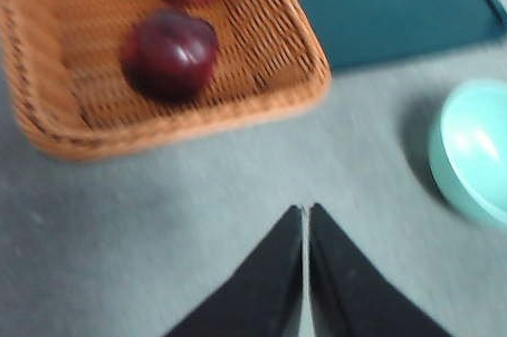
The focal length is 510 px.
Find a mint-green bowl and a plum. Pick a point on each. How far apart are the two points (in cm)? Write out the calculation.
Mint-green bowl: at (505, 155), depth ≈ 45.3 cm
Plum: at (171, 53), depth ≈ 32.1 cm
Gap in the image plane ≈ 27.4 cm
Depth gap = 45.3 - 32.1 = 13.2 cm
Straight-line distance = √(gap in the image plane² + depth gap²) = √(27.4² + 13.2²) = 30.4 cm
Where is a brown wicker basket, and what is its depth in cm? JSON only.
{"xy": [41, 30], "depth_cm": 32.9}
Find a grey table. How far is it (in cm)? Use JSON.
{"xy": [164, 242], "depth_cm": 32.5}
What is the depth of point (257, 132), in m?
0.39
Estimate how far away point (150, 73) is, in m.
0.33
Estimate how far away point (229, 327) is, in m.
0.07
